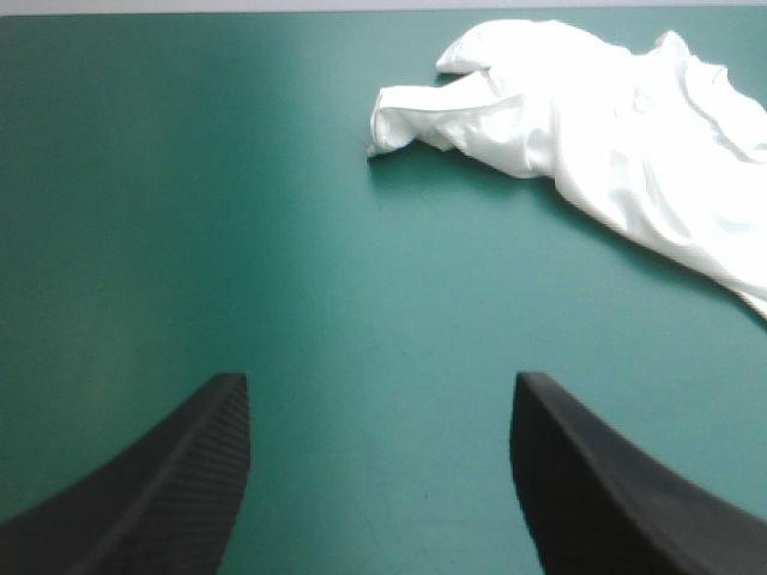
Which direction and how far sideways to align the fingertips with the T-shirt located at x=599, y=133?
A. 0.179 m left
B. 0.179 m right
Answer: B
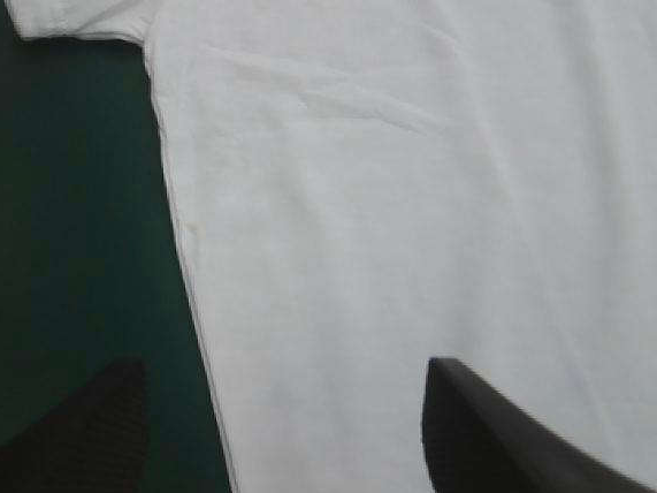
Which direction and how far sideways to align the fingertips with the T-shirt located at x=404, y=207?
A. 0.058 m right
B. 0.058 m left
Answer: A
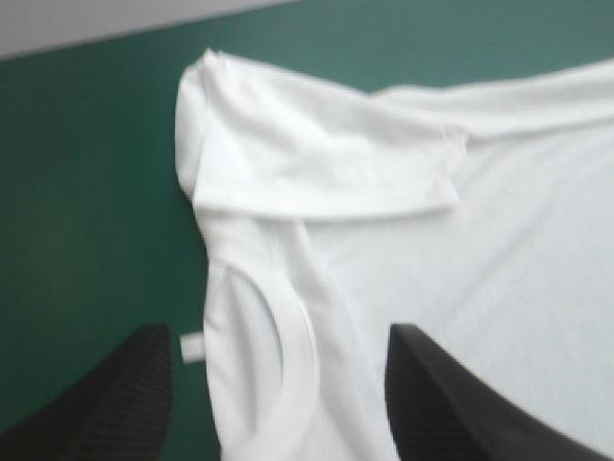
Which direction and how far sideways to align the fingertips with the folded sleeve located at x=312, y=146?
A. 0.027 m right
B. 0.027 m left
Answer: A
